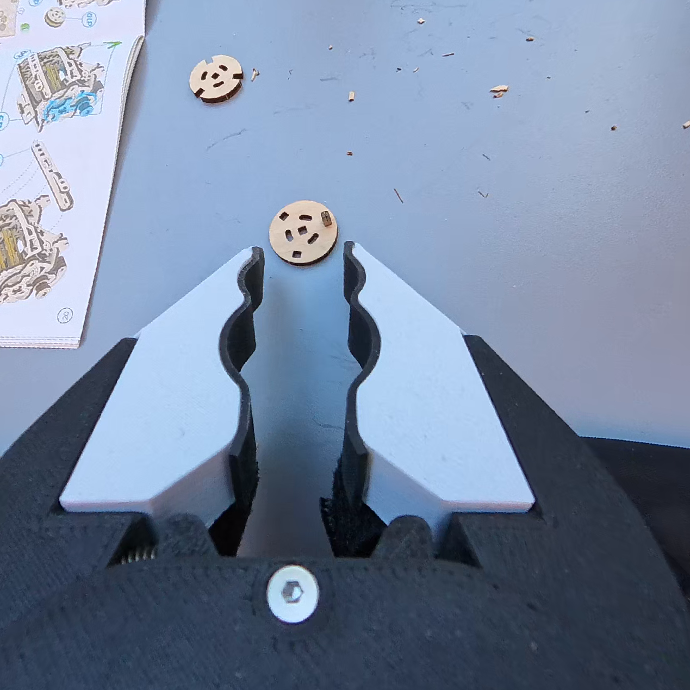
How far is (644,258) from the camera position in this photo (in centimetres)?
15.2

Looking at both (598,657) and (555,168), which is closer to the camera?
(598,657)

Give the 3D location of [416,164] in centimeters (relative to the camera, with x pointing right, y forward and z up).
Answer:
(2.7, 16.4, 7.1)

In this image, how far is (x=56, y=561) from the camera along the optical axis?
0.191 ft

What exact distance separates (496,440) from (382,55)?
0.171 metres

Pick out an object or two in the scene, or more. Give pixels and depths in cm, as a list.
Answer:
- small dark peg (325, 218): 16.2 cm
- notched disc (215, 79): 17.9 cm
- grey table (575, 219): 15.6 cm

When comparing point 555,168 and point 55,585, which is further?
point 555,168

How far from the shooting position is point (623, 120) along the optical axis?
0.162m

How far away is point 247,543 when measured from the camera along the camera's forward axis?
0.468 feet

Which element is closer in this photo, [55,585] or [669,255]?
[55,585]

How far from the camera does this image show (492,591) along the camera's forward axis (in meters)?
0.056

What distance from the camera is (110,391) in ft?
0.263

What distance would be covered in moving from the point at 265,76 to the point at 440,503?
0.609 ft

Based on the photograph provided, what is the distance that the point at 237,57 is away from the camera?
0.181m

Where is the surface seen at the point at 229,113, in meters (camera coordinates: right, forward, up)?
(-0.050, 0.175, 0.102)

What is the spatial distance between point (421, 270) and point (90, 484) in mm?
121

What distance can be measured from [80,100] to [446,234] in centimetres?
17.3

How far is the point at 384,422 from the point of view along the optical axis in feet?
0.257
